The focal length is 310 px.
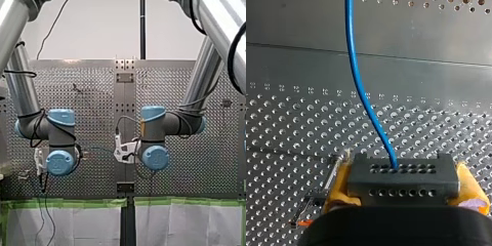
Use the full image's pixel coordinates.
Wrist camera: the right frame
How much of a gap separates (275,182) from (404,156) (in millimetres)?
204

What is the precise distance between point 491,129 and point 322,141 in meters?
0.250

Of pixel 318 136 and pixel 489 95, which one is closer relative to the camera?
pixel 489 95

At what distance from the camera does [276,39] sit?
0.430 meters

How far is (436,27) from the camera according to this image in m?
0.407

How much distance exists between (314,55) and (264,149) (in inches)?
6.31

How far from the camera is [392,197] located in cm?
11.2

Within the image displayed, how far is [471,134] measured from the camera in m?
0.445

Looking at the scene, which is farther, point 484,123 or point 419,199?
point 484,123

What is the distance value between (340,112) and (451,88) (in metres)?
0.162

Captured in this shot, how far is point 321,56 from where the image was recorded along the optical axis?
43.2 cm

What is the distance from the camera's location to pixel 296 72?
440mm

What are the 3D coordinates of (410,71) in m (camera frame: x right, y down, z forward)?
(0.058, -0.072, 0.426)

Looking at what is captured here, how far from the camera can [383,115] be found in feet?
1.466

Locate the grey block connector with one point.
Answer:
(403,177)

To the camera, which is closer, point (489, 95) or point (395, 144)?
point (489, 95)

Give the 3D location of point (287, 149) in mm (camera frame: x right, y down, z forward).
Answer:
(-121, 39, 474)

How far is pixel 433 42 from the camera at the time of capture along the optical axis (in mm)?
413
